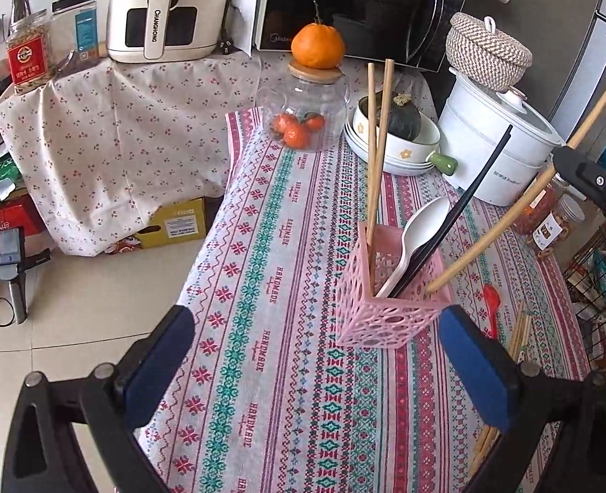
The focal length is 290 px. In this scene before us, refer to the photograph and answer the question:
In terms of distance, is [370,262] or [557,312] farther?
[557,312]

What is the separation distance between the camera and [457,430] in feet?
0.71

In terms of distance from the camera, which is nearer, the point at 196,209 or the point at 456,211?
the point at 456,211

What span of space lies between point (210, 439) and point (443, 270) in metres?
0.23

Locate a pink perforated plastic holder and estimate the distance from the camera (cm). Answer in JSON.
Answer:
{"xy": [387, 302], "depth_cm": 18.9}

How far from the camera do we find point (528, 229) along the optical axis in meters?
0.41

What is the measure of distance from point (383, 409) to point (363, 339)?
7.0cm

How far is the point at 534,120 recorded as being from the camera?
1.156 feet

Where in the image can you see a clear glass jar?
[307, 110]

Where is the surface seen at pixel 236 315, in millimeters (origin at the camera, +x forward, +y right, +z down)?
(265, -63, 65)

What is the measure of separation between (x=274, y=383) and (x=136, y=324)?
43.6 centimetres

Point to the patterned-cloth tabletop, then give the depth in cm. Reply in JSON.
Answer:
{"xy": [252, 354], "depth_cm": 24.5}

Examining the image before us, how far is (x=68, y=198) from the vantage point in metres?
0.42

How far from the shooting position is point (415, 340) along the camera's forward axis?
0.28m

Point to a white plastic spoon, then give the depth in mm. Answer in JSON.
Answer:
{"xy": [415, 231], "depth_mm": 222}

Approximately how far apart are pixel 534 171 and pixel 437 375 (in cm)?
37.7

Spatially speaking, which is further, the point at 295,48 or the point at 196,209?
the point at 196,209

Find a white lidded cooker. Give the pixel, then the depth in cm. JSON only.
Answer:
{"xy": [474, 135], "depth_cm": 37.7}

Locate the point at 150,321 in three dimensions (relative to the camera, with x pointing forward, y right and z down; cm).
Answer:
(53.5, -31.8, 16.0)

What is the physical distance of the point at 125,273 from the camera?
580 millimetres

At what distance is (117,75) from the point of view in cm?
36.7

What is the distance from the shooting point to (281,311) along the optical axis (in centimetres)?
27.7
